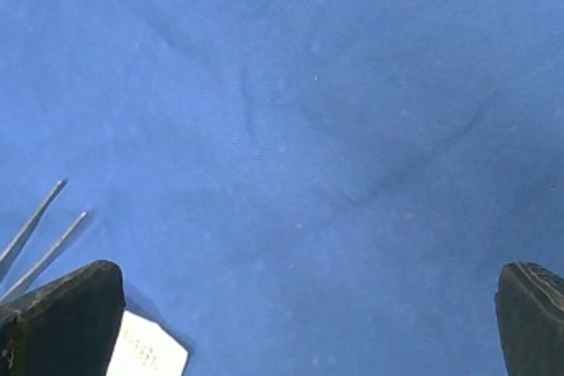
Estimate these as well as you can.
Only counting the approach direction, the tweezers at x=8, y=255 is forward of the fingertip plane by 93 millimetres.
To bring the tool in line with the tweezers at x=8, y=255, nudge it left.
